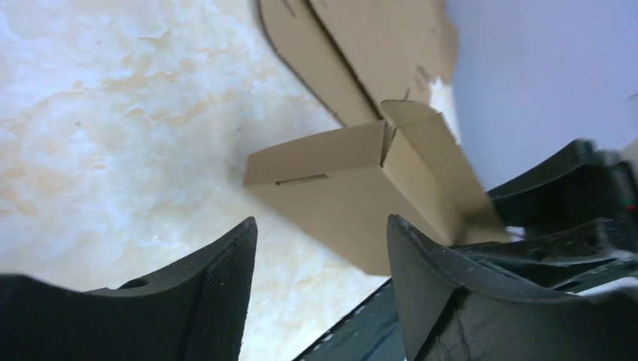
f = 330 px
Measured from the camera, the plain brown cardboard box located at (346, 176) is 0.201 m away.
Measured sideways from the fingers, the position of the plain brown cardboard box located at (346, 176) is 0.014 m right.
